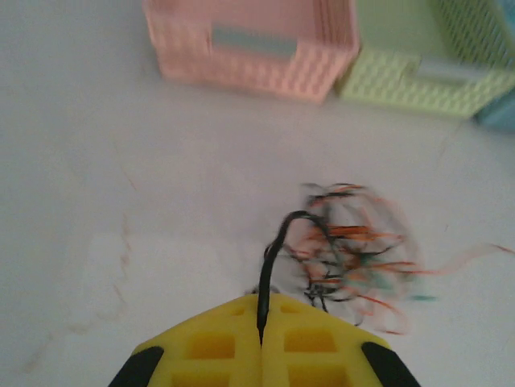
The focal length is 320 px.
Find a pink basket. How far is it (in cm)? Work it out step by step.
Pixel: (282, 47)
Edge pixels: (156, 51), (357, 51)
Apparent size = 357 - 156 = 201 px
Real size ~ 19.9 cm
Depth = focal length * real size / apparent size = 320 * 19.9 / 201 = 31.7 cm
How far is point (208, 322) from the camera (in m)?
0.075
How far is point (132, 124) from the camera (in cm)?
31.7
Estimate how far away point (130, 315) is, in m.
0.243
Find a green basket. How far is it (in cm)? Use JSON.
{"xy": [456, 38], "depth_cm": 46.0}
